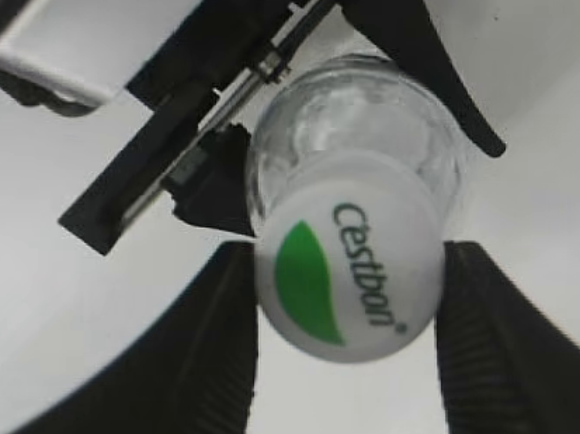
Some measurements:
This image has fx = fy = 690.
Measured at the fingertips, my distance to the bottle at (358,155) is 0.025 m.
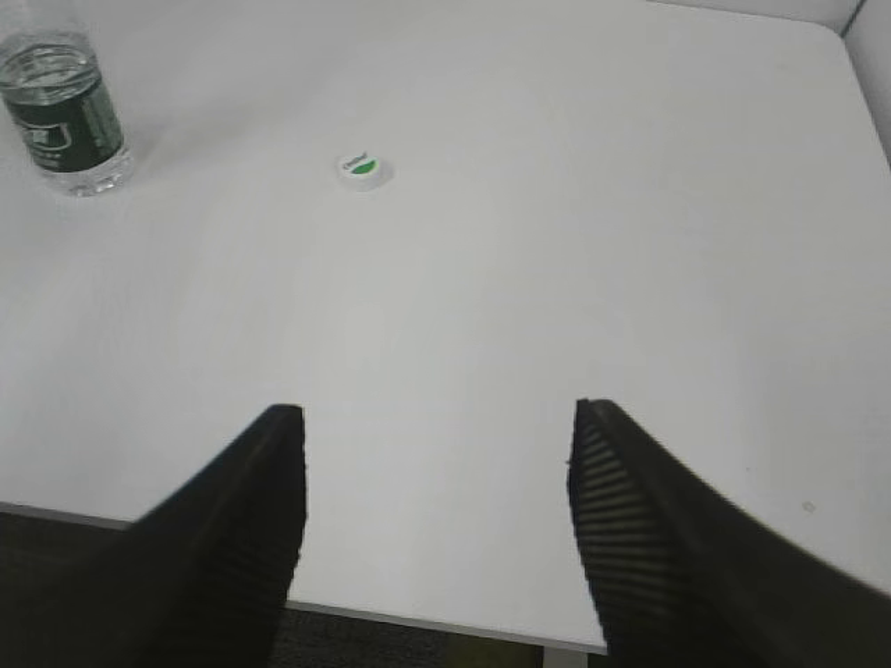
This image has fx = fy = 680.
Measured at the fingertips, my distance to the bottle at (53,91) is 0.392 m.
